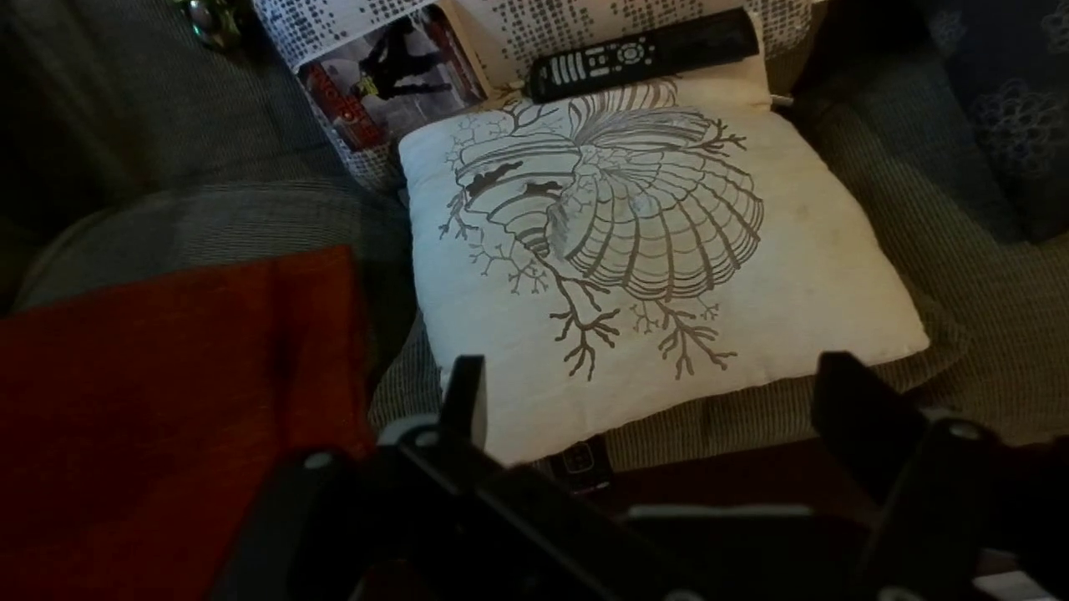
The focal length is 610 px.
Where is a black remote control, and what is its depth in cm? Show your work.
Location: (711, 40)
Endpoints: (527, 87), (754, 30)
Apparent size = sqrt((754 - 527)^2 + (87 - 30)^2) = 234 px
Real size: about 23.5 cm
Distance = focal length * real size / apparent size = 610 * 23.5 / 234 = 61.3 cm
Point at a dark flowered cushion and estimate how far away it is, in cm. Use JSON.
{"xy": [1000, 38], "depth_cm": 59.8}
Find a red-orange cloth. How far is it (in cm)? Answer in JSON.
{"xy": [179, 374], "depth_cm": 60.5}
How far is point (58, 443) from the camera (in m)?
0.584
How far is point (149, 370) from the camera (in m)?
0.608
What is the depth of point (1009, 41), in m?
0.592
